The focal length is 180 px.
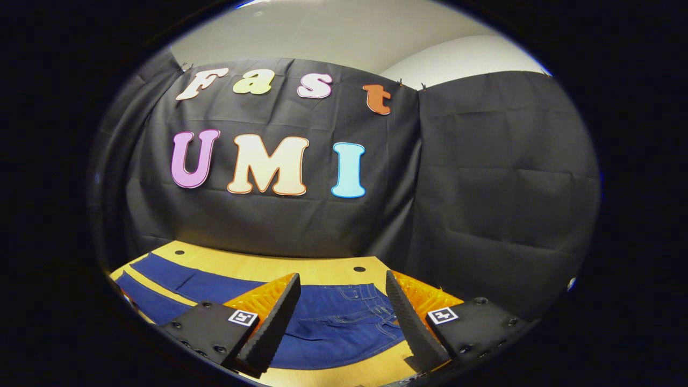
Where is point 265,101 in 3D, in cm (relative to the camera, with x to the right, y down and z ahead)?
(-42.2, -57.7, 70.4)

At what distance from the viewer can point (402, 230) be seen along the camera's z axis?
0.973 metres

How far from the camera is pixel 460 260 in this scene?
73.3 centimetres

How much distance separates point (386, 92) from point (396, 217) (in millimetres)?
987

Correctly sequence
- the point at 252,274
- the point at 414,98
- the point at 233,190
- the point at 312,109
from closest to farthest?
1. the point at 252,274
2. the point at 233,190
3. the point at 312,109
4. the point at 414,98

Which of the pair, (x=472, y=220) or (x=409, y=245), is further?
(x=409, y=245)

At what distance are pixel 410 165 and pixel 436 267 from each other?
736mm

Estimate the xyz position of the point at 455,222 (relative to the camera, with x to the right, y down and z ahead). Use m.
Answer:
(0.619, 0.159, 0.809)

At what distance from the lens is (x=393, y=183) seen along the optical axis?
3.133 feet

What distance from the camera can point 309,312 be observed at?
368mm

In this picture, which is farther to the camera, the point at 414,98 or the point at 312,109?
the point at 414,98

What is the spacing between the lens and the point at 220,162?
0.623 metres

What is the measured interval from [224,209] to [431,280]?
1.206 meters

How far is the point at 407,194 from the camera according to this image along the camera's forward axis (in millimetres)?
990

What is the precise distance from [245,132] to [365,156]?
0.631 meters

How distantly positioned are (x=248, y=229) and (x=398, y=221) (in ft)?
2.645

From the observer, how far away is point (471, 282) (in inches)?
24.99

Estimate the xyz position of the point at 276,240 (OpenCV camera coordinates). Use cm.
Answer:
(-31.7, 22.6, 72.4)

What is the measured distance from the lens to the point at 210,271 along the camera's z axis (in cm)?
45.1

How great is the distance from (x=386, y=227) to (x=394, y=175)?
13.29 inches

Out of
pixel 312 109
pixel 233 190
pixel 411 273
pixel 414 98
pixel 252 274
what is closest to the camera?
pixel 252 274

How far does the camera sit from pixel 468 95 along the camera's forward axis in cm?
73.8

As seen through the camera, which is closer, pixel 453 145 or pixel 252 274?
pixel 252 274
